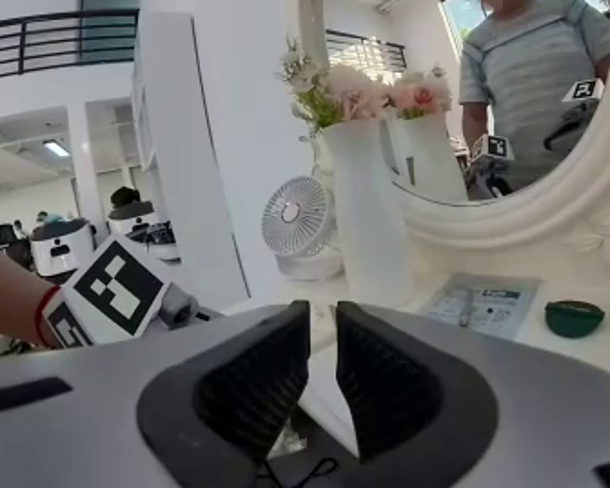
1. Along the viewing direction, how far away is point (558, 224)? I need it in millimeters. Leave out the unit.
227
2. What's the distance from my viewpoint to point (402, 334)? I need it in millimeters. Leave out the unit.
86
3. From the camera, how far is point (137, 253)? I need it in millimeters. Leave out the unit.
201
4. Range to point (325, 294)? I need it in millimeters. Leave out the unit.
455
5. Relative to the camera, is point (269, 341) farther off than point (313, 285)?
No
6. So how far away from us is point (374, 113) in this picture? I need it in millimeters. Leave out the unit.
292
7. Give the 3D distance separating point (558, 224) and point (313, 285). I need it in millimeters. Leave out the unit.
375
